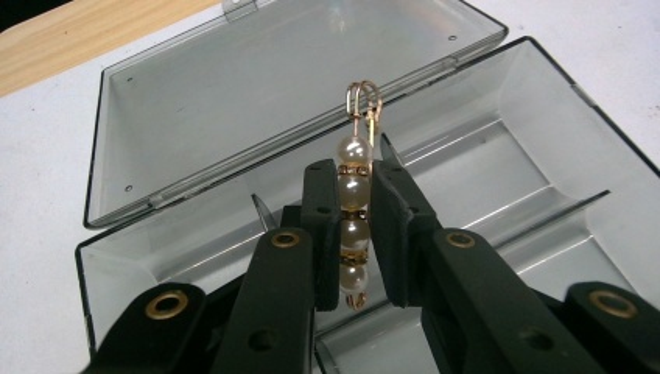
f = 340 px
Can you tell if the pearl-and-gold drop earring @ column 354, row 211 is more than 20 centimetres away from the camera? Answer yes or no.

no

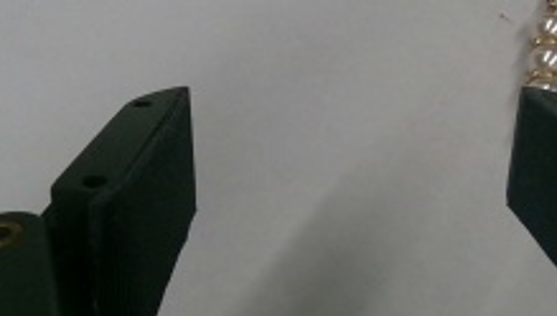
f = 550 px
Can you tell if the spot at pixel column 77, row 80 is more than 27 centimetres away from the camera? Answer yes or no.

no

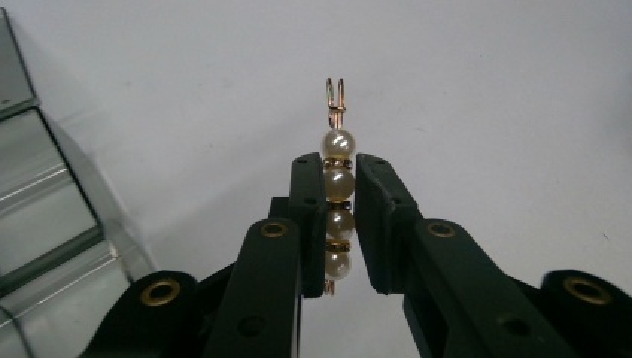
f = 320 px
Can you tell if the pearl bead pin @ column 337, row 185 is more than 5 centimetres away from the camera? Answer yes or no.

yes

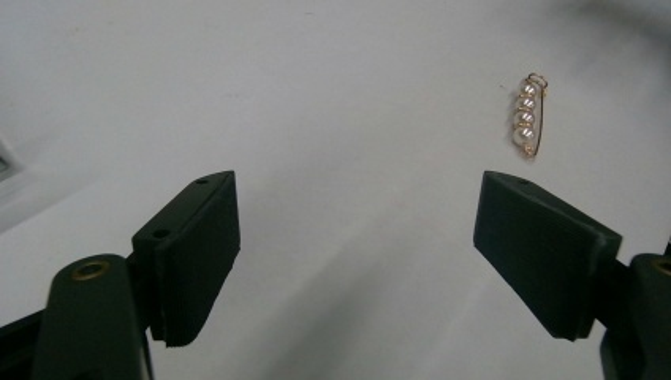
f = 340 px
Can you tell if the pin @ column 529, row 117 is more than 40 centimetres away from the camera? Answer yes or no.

no

